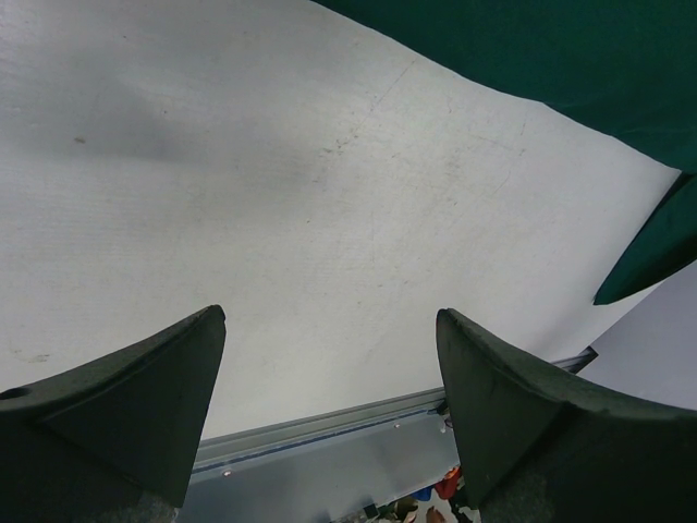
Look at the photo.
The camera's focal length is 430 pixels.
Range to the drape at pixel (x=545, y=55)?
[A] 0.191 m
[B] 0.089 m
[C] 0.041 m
A
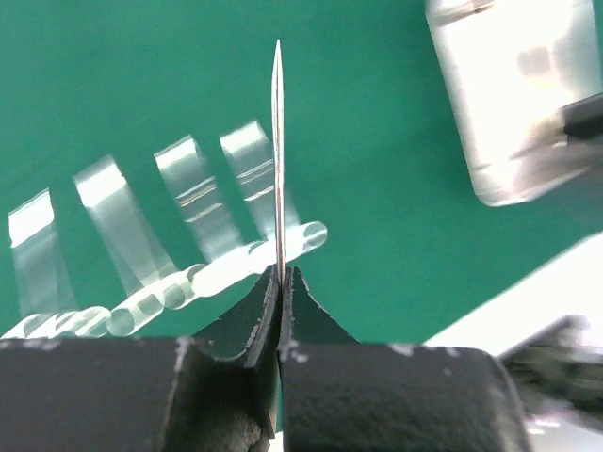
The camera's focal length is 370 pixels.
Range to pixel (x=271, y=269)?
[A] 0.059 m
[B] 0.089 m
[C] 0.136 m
C
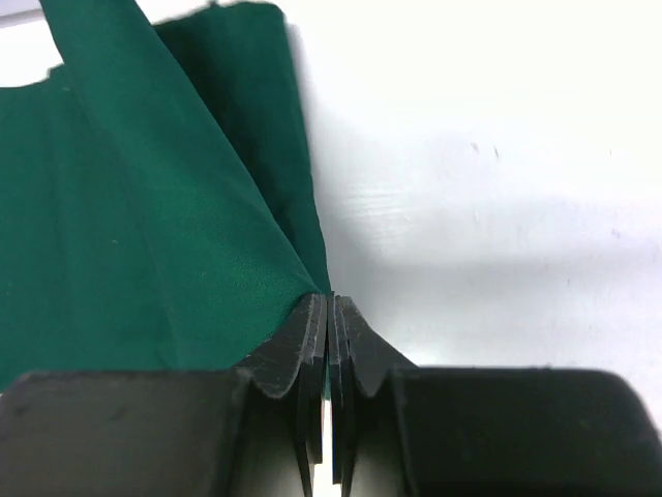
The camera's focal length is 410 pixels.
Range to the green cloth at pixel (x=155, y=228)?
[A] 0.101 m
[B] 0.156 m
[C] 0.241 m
C
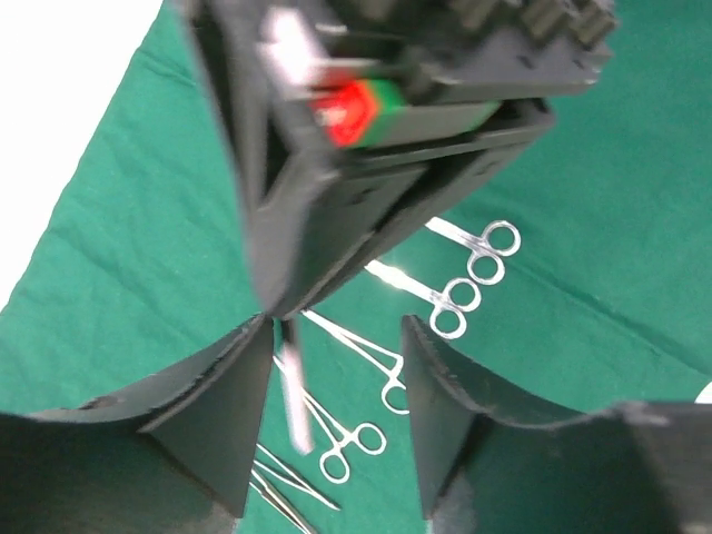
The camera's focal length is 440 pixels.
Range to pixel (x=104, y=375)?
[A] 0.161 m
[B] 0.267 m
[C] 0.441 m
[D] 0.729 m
C
